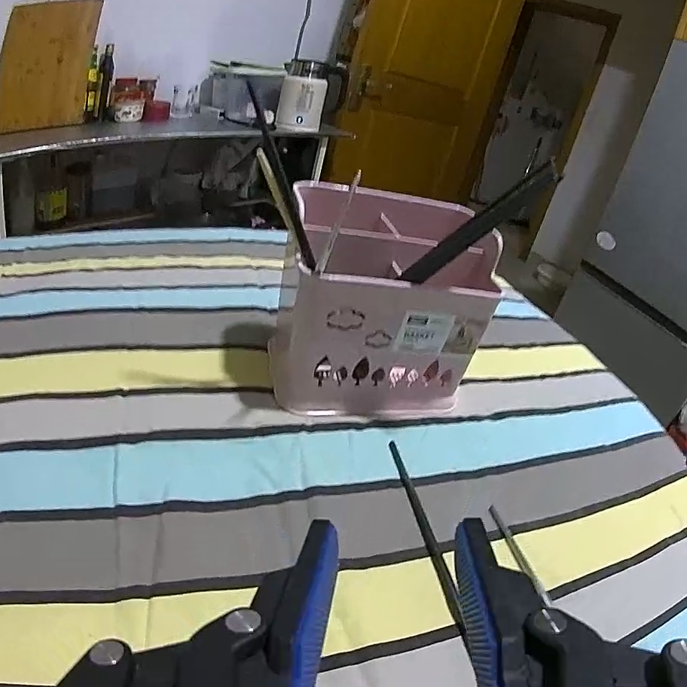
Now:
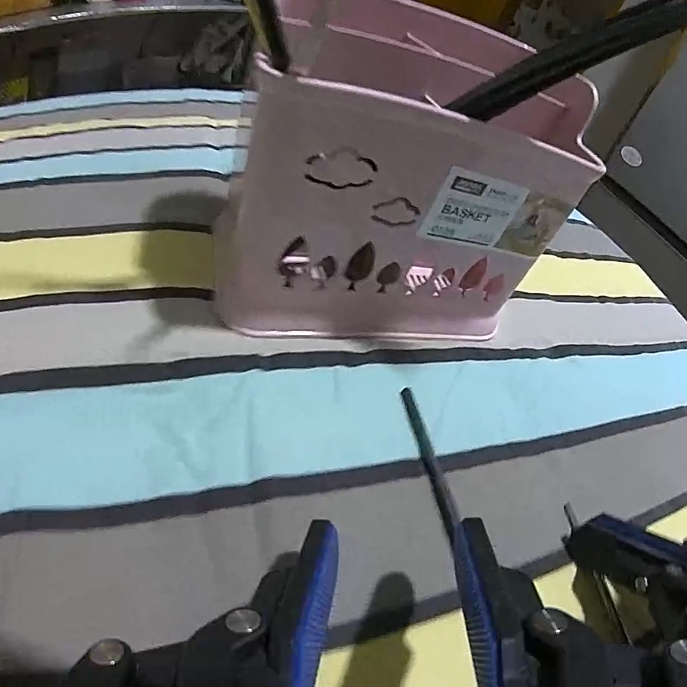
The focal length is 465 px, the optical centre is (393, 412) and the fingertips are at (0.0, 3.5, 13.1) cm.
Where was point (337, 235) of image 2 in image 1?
[346, 354]
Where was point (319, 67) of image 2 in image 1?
[331, 263]
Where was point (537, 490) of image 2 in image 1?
[475, 499]
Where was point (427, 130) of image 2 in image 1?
[390, 294]
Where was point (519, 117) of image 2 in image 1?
[453, 268]
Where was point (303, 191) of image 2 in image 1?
[326, 332]
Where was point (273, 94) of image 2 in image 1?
[306, 282]
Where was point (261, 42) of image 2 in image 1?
[295, 243]
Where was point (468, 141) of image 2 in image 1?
[414, 296]
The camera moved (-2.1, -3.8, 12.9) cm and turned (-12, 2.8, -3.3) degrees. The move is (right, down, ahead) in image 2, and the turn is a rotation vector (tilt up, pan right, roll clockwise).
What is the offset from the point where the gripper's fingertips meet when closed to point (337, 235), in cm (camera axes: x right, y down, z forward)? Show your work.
In image 1: (346, 354)
Lens distortion: too large to triangulate
Estimated depth ≈ 16.4 cm
Right of the camera ≈ -2.1 cm
Down from the camera ≈ -6.6 cm
Offset = (right, down, depth) - fingertips = (-2.1, -6.6, 16.4) - (0.0, 3.5, 13.1) = (-2.1, -10.1, 3.3) cm
Would closing now pinch that exact spot? no
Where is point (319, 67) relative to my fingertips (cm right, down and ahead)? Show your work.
In image 1: (331, 263)
Lens distortion: too large to triangulate
Estimated depth ≈ 13.6 cm
Right of the camera ≈ -2.7 cm
Down from the camera ≈ -12.9 cm
Offset = (right, down, depth) - fingertips = (-2.7, -12.9, 13.6) - (0.0, 3.5, 13.1) = (-2.7, -16.4, 0.5) cm
Would closing now pinch that exact spot? no
